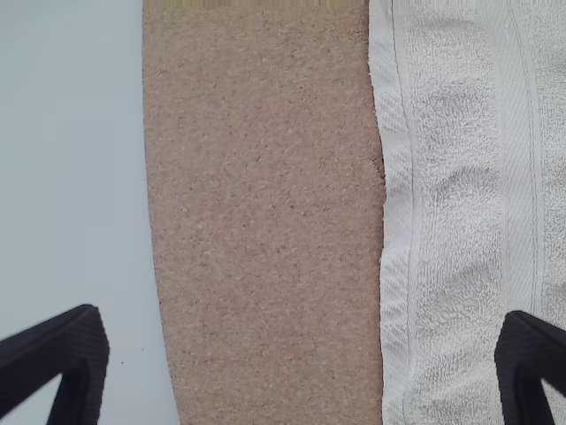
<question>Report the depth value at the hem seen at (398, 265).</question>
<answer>0.230 metres</answer>
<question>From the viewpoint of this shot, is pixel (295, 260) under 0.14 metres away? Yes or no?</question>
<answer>No</answer>
